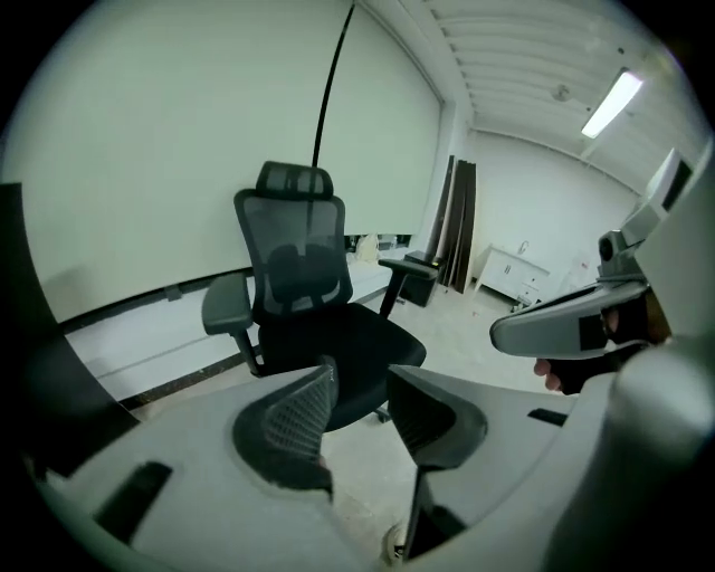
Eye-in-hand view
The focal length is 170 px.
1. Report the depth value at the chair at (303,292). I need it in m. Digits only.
0.742
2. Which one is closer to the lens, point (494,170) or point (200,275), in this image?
point (200,275)
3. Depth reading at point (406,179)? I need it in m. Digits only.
1.616
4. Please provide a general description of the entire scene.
The photo shows a room with white walls and a pale floor, in which a black mesh office chair stands before large pale window blinds. A white cabinet with a faucet and some dark upright panels are visible in the background. Grey gripper jaws occupy the foreground, and part of a hand is visible beside another grey device on the right.
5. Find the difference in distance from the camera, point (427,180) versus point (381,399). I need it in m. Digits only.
1.531
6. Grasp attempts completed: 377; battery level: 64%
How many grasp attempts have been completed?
A total of 377 grasp attempts have been completed.
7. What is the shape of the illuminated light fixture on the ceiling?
The light fixture is a long, narrow rectangle.
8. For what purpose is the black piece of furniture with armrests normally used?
Sitting, typically at a desk
